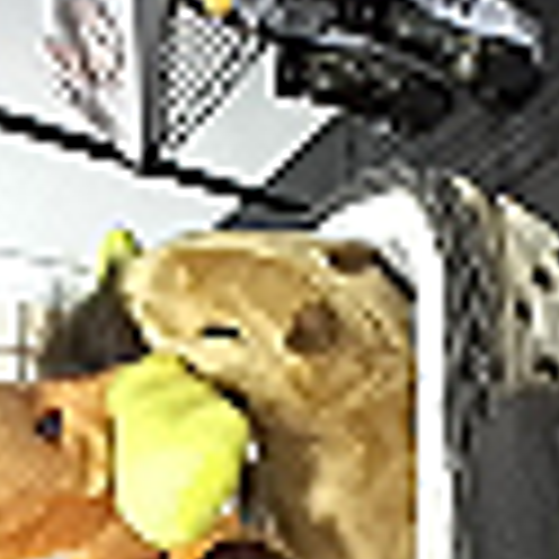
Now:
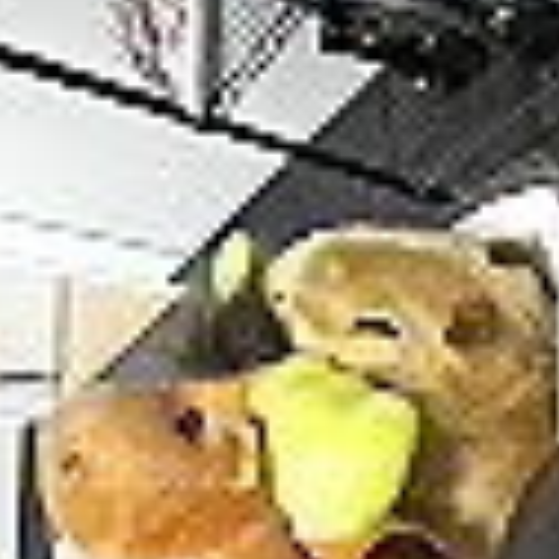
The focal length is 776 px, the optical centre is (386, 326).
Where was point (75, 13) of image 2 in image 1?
[22, 39]
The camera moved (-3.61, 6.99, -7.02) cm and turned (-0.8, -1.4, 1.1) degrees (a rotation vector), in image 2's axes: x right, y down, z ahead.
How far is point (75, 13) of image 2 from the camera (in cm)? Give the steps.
Match in image 1: (22, 39)
Lens distortion: small
Without the rotation = (22, 39) rotated by (0.8, 1.4, -1.1) degrees = (38, 37)
Parallax in x = 38 - 75 = -37 px
Pixels from centre = 38 - 386 = -348 px
Depth = (focal length * move right - pixels from centre * move ahead) / parallax = (776 * (-3.61) - (-348) * (-7.02)) / (-37) = (-2801.36 - 2442.96) / (-37) = -5244.32 / (-37) = 141.7 cm
